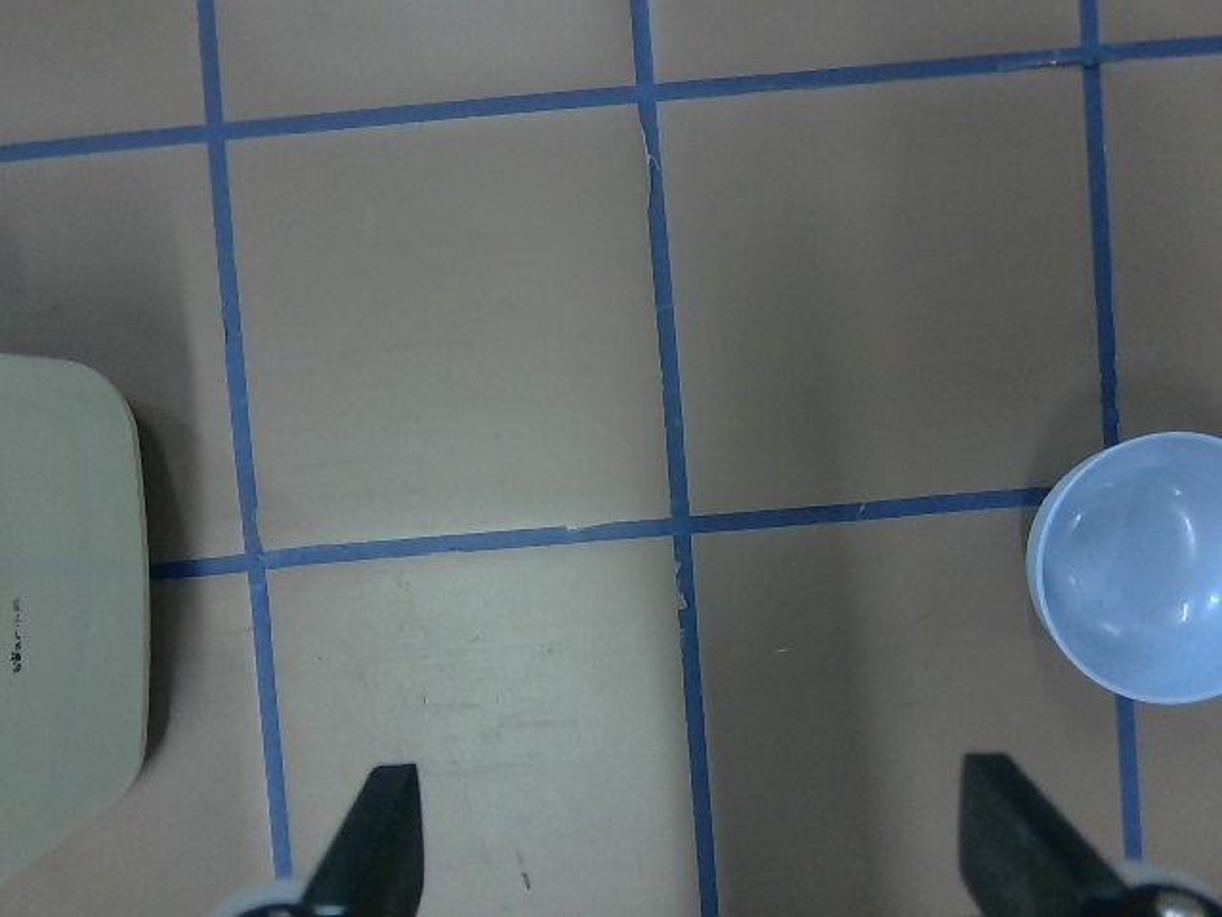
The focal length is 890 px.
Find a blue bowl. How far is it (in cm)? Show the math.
Pixel: (1127, 535)
Opposite edges: (1124, 444), (1124, 694)
Span in pixels = 694 - 444 = 250 px
True span ~ 12.4 cm
Distance from the camera = focal length * true span / span in pixels = 890 * 12.4 / 250 = 44.1 cm
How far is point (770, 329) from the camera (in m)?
0.489
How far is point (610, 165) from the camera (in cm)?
48.7
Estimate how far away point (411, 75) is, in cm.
48.7
